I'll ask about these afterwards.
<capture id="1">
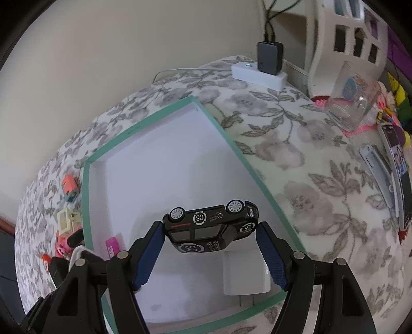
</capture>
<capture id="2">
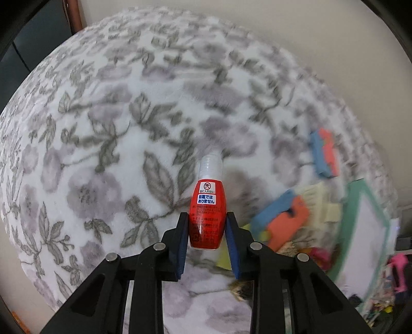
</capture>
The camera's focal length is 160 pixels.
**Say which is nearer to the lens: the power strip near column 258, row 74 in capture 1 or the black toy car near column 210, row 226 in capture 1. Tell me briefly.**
Looks like the black toy car.

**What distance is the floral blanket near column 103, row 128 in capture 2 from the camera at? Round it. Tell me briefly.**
6 inches.

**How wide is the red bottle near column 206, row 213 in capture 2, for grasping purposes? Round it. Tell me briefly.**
Around 1 inch, I'd say.

